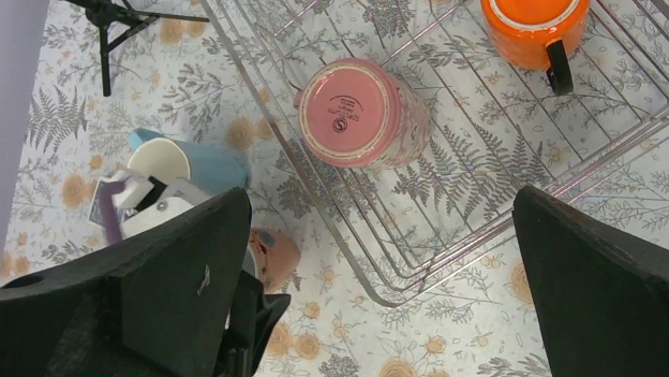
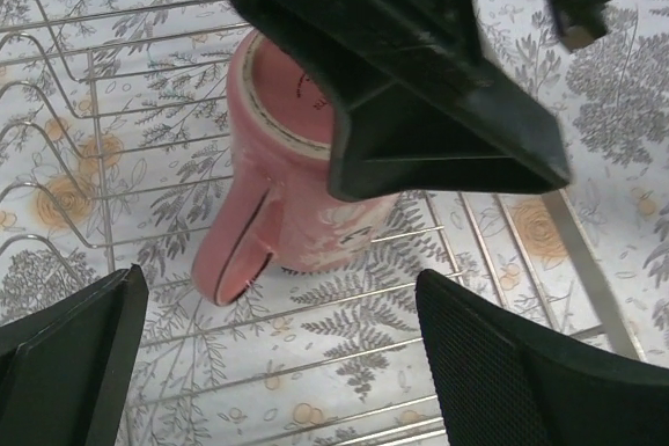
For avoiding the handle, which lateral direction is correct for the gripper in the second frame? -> right
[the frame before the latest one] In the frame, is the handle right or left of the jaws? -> right
